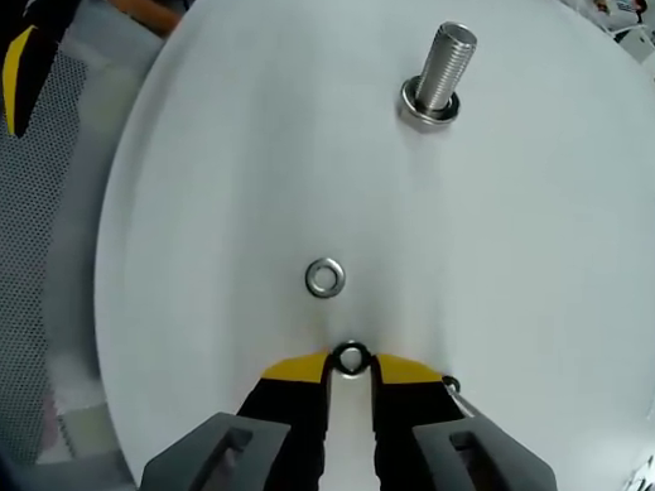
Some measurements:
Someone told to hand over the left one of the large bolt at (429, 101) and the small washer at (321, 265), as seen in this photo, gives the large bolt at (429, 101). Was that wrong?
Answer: yes
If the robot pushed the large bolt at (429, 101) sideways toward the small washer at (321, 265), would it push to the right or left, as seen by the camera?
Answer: left
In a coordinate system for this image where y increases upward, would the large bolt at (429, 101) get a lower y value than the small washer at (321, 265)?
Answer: no
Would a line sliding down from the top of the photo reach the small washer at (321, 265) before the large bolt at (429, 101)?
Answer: no
